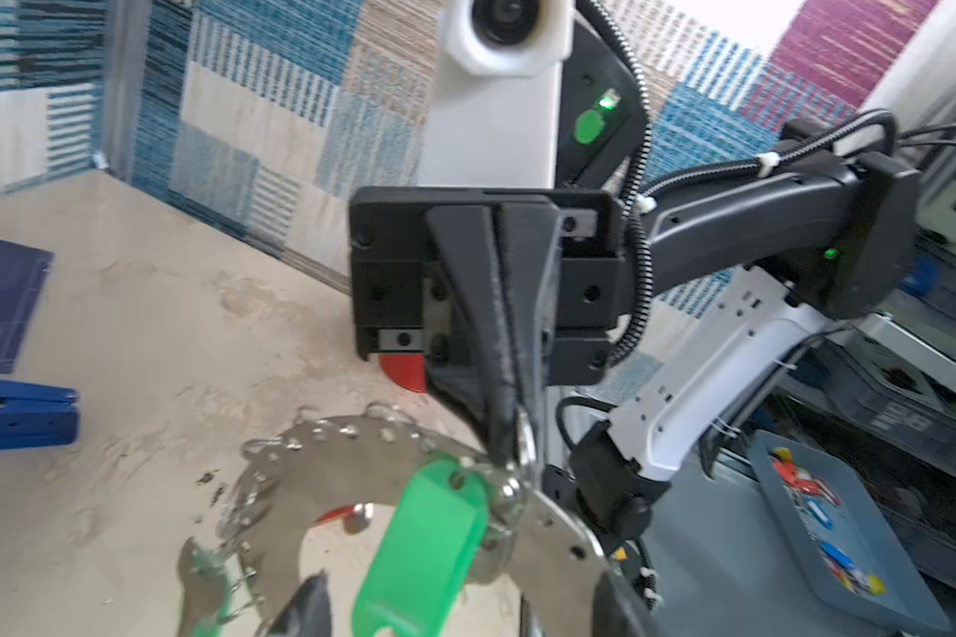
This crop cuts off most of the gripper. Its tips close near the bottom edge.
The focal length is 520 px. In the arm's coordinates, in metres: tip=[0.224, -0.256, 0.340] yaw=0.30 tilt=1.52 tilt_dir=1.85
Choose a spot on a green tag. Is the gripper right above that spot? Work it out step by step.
Green tag: pixel (441, 517)
Going straight down, the gripper lands: below the image
Offset right in the image ≈ 0.002 m
Offset up in the image ≈ 0.026 m
Image right, in the arm's axes = (cos(yaw), sin(yaw)) = (cos(0.30), sin(0.30)) = (0.955, 0.296)
Image up, in the arm's axes = (-sin(yaw), cos(yaw)) = (-0.296, 0.955)
Move = offset right * image right + offset up * image up = 0.002 * (0.955, 0.296) + 0.026 * (-0.296, 0.955) = (-0.006, 0.025) m
New position = tip + move = (0.224, -0.256) + (-0.006, 0.025) = (0.218, -0.231) m
Distance to move = sqrt((-0.006)^2 + 0.025^2) = 0.026 m
Lined up (within 0.02 m)? 0.026 >= 0.02, so no
